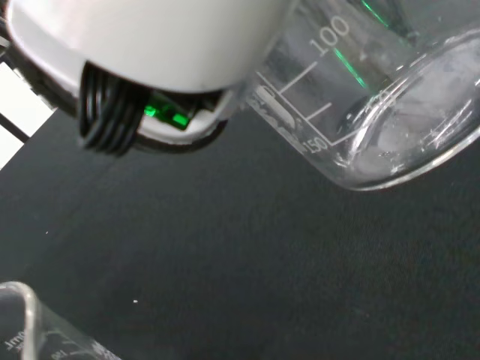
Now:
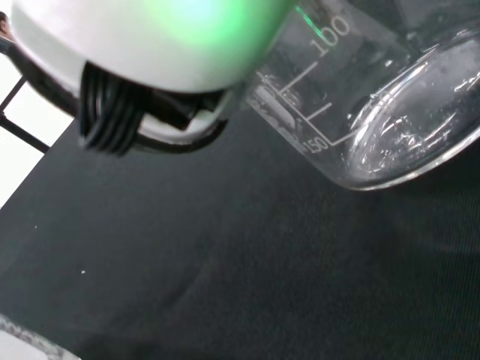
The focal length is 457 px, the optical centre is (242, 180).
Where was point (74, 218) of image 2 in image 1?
[101, 236]
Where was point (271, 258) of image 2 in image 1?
[350, 337]
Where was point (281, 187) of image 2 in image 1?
[347, 271]
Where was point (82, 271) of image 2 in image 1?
[132, 300]
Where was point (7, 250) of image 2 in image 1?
[11, 250]
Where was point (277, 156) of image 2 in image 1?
[337, 238]
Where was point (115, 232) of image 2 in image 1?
[163, 266]
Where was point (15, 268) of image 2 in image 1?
[33, 275]
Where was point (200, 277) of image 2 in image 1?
[278, 338]
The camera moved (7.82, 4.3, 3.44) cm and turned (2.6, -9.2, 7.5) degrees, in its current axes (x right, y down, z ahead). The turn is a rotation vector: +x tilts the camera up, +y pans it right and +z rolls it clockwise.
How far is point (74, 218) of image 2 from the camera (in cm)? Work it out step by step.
In image 1: (101, 236)
Lens distortion: small
Corrected for the turn = (101, 236) rotated by (-2.6, 9.2, -7.5) degrees = (187, 268)
Parallax in x = 187 - 74 = 113 px
Pixels from centre = 187 - 242 = -55 px
Depth = (focal length * move right - pixels from centre * move ahead) / parallax = (457 * 7.82 - (-55) * 3.44) / 113 = (3573.74 - (-189.2)) / 113 = 3762.94 / 113 = 33.3 cm
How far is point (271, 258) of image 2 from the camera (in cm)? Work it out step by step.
In image 1: (350, 337)
Lens distortion: small
Corrected for the turn = (350, 337) rotated by (-2.6, 9.2, -7.5) degrees = (457, 349)
Parallax in x = 457 - 271 = 186 px
Pixels from centre = 457 - 242 = 215 px
Depth = (focal length * move right - pixels from centre * move ahead) / parallax = (457 * 7.82 - 215 * 3.44) / 186 = (3573.74 - 739.6) / 186 = 2834.14 / 186 = 15.2 cm
